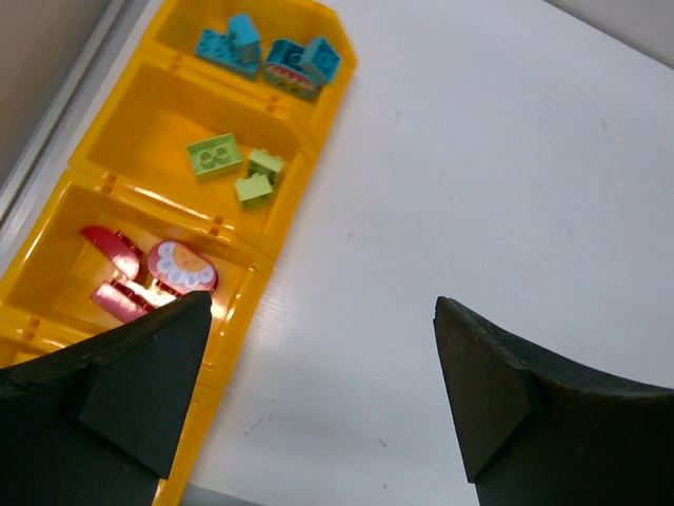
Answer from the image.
> What is the depth value of the spot at pixel (x=336, y=477), in meters? A rough figure will do.
Around 0.39 meters
> Give the depth of the spot at pixel (x=427, y=335) relative to the camera. Answer in meters. A rough figure will do.
Around 0.44 meters
> Between the spot at pixel (x=561, y=75) and the spot at pixel (x=295, y=389), what's closest to the camera?
The spot at pixel (x=295, y=389)
> Say the depth of the spot at pixel (x=34, y=465). Answer in meters. A rough figure will do.
Around 0.07 meters
> Find the distance between the spot at pixel (x=142, y=320) and the camera. Answer in meters. A rough figure will do.
Around 0.11 meters
